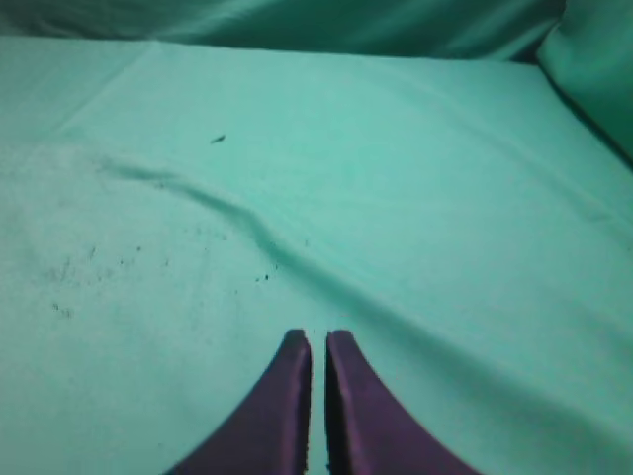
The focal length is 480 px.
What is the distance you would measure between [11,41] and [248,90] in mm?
402

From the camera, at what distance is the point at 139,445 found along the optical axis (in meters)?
0.237

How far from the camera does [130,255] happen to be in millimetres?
342

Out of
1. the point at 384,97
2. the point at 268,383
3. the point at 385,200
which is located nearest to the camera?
the point at 268,383

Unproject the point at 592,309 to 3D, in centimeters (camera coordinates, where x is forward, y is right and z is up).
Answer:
(30.9, 17.3, -5.7)

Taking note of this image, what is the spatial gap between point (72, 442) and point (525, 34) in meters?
0.656

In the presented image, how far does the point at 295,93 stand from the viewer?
0.557 meters

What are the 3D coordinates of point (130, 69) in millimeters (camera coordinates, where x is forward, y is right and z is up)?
(612, -236, 188)

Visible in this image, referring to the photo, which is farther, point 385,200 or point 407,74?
point 407,74

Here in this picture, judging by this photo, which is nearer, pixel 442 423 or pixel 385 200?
pixel 442 423

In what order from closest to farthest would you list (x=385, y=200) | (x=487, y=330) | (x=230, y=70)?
(x=487, y=330) → (x=385, y=200) → (x=230, y=70)

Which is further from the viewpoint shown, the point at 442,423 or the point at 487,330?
the point at 487,330

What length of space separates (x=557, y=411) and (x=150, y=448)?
20.6cm

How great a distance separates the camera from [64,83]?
57.6cm

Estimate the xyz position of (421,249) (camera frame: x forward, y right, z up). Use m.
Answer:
(0.351, 0.075, -0.022)

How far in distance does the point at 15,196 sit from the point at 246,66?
1.072ft

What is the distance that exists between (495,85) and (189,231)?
1.339ft

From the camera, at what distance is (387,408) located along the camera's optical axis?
0.266 feet

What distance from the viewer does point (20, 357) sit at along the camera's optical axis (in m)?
0.275

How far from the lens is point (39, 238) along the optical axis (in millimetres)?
353

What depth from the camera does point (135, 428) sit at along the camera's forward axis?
0.244 m

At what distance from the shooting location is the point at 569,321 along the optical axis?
30.1cm

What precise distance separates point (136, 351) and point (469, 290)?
20.9cm
